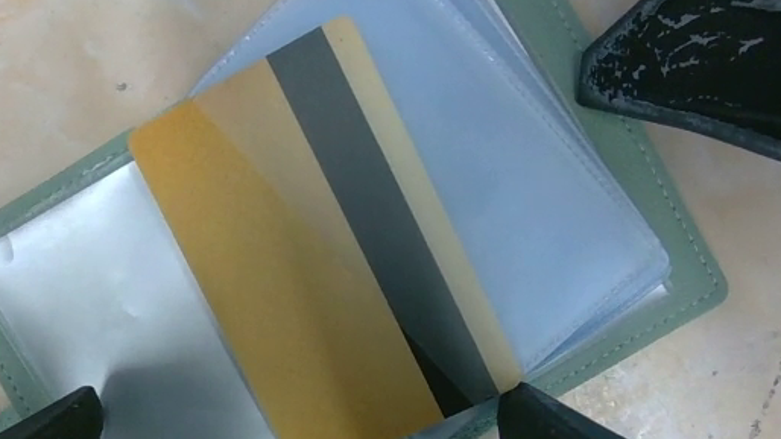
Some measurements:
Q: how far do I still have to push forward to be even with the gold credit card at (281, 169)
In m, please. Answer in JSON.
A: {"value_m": 0.032}
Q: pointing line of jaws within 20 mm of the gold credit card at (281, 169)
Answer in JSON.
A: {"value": false}
